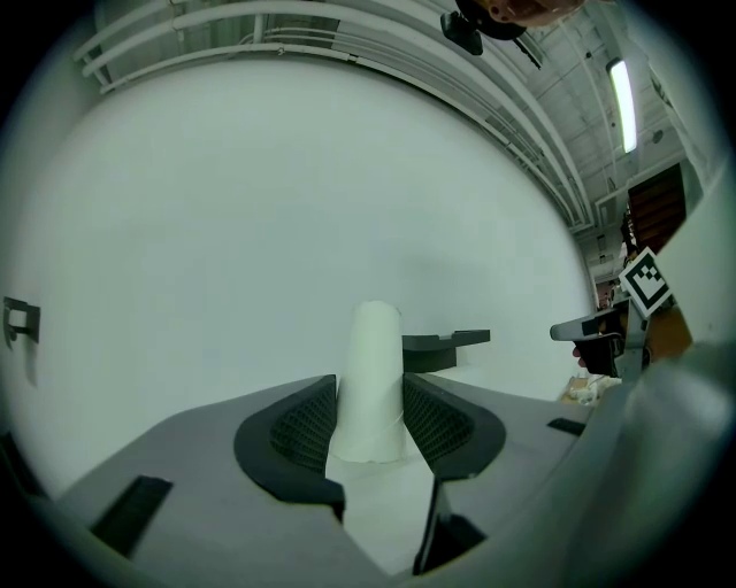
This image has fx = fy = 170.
**Question:** distance from pixel (223, 292) to the tube at (373, 385), in cm?
**Answer:** 27.6 cm

**Question:** In the actual world, pixel (375, 356) is how far from pixel (261, 201), in cm?
**Answer:** 34.8 cm

**Question:** distance from pixel (212, 348) to pixel (332, 169), in cm?
**Answer:** 43.4 cm

**Question:** How far is pixel (375, 356) from me, looking through this camera, in cm?
**Answer:** 11.6 cm

**Question:** Estimate, in the real 3D scene, the distance from pixel (436, 329) to pixel (276, 405). Give it in cm.
**Answer:** 34.3 cm

**Question:** Estimate the camera's range to the tube at (373, 385). Give it in cm.
**Answer:** 10.8 cm

**Question:** Give me the depth of pixel (332, 169). Give it in cm.
**Answer:** 35.3 cm

